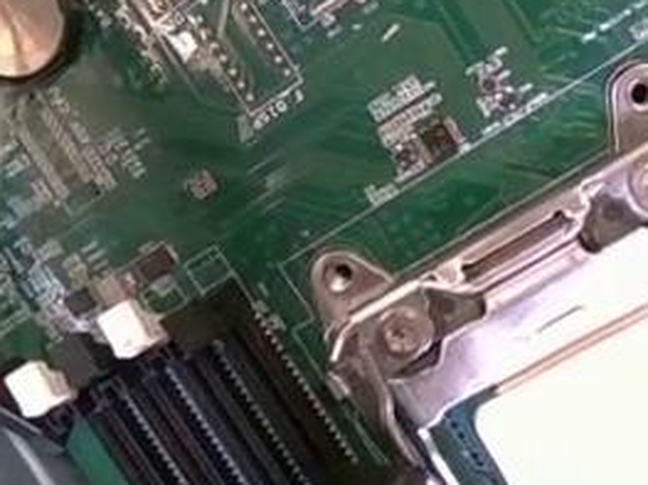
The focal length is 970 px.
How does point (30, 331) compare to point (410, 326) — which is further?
point (30, 331)

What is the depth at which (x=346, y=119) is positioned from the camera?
158mm

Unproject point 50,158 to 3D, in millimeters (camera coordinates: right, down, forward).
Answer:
(-48, -15, 169)

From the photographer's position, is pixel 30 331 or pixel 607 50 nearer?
pixel 607 50

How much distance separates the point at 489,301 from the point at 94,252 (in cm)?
6.9

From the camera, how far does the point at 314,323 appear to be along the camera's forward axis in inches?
6.54

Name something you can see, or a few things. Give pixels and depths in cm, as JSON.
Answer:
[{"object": "metal-framed socket", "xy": [641, 208], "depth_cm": 14.6}]

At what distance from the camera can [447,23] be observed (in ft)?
0.50

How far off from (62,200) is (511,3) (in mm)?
83

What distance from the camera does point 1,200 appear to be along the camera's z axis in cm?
17.2

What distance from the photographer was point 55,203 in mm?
170

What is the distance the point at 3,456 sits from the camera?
0.558 ft

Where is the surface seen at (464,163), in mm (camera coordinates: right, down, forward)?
(22, -13, 156)

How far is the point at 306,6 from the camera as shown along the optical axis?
15.5cm

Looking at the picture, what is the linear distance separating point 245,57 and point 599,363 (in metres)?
0.07

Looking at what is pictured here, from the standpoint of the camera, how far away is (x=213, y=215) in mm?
165

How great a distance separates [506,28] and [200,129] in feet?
0.17
